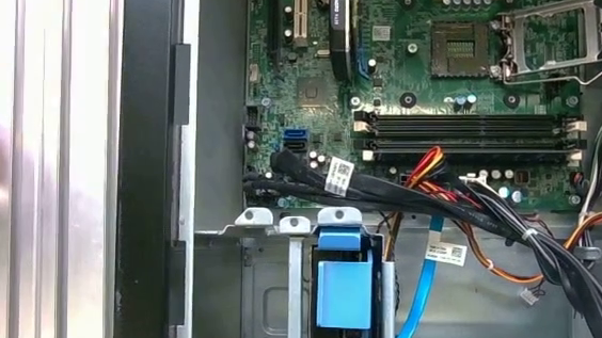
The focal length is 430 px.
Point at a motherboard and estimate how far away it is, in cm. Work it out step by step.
Location: (385, 61)
Endpoints: (247, 73), (580, 86)
Span in the image = sqrt((580 - 247)**2 + (86 - 73)**2) = 333 px
Physical span ~ 24.3 cm
Distance = focal length * physical span / span in the image = 430 * 24.3 / 333 = 31.4 cm
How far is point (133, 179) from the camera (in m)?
0.155
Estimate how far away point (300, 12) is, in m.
0.305
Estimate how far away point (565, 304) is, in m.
0.314
